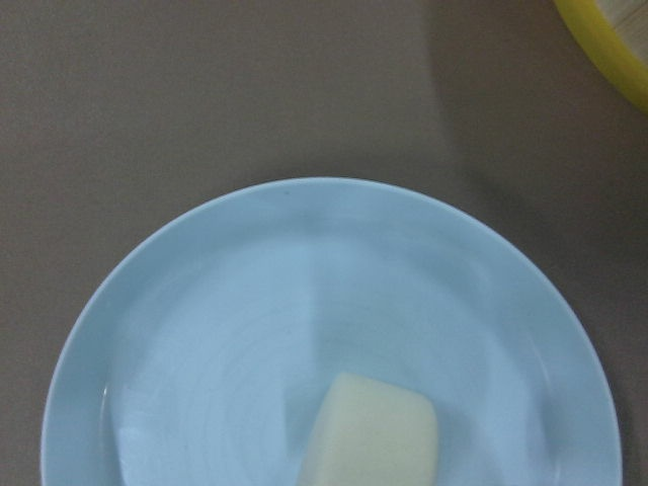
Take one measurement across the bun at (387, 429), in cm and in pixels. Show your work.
Real size ≈ 3.9 cm
Opposite edges: (313, 429), (437, 429)
Size in pixels = 437 - 313 = 124 px
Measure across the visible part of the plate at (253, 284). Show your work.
Real size ≈ 16.1 cm
Opposite edges: (71, 332), (584, 332)
Size in pixels = 584 - 71 = 513 px
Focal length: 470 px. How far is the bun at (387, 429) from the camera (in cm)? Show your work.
Distance from the camera = focal length · real size / size in pixels = 470 · 3.9 / 124 = 14.8 cm
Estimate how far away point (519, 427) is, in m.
0.16
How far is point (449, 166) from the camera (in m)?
0.17
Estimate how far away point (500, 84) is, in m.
0.17
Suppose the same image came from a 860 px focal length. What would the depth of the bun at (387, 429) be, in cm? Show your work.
Distance from the camera = focal length · real size / size in pixels = 860 · 3.9 / 124 = 27.0 cm
